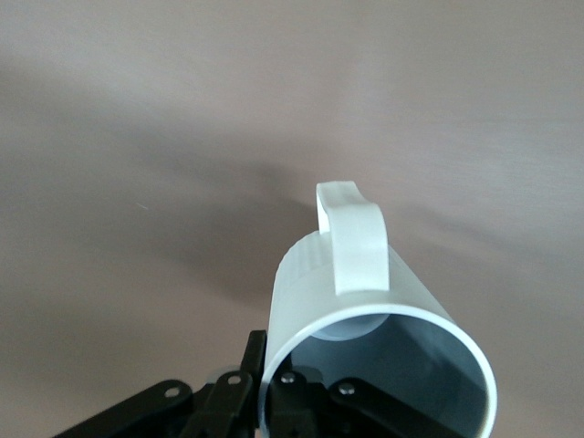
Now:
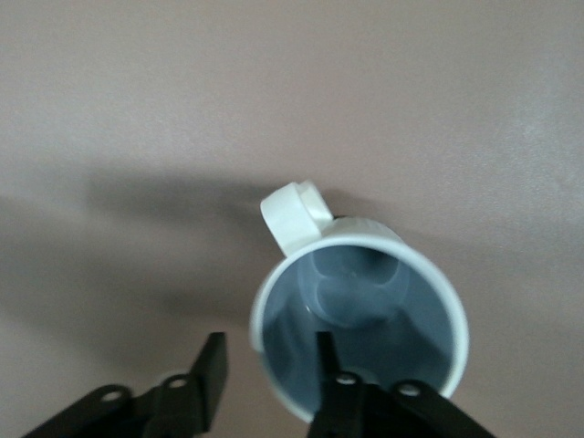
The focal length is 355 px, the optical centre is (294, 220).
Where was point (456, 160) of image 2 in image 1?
[269, 143]
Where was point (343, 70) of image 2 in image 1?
[193, 57]
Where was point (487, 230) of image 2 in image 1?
[286, 201]
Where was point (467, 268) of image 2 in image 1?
[269, 228]
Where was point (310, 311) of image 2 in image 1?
moved
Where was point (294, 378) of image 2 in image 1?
moved
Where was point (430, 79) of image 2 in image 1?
[256, 76]
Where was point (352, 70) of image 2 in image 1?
[200, 58]
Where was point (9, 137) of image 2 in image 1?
out of view
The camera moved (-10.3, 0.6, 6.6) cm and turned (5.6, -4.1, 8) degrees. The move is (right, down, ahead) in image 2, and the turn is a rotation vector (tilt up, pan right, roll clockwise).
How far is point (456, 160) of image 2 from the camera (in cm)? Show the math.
In image 1: (269, 143)
Lens distortion: small
Without the rotation = (269, 143) rotated by (-5.6, 4.1, -8) degrees = (287, 181)
Shift in x = 287 − 456 = -169 px
Pixels from centre = 287 − 294 = -7 px
Depth = (focal length × move right − pixels from centre × move ahead) / shift = (355 × (-10.3) − (-7) × 6.6) / (-169) = (-3656.5 − (-46.2)) / (-169) = -3610.3 / (-169) = 21.4 cm
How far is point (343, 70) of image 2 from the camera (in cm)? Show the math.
In image 1: (193, 57)
Lens distortion: small
Without the rotation = (193, 57) rotated by (-5.6, 4.1, -8) degrees = (205, 113)
Shift in x = 205 − 343 = -138 px
Pixels from centre = 205 − 294 = -89 px
Depth = (focal length × move right − pixels from centre × move ahead) / shift = (355 × (-10.3) − (-89) × 6.6) / (-138) = (-3656.5 − (-587.4)) / (-138) = -3069.1 / (-138) = 22.2 cm
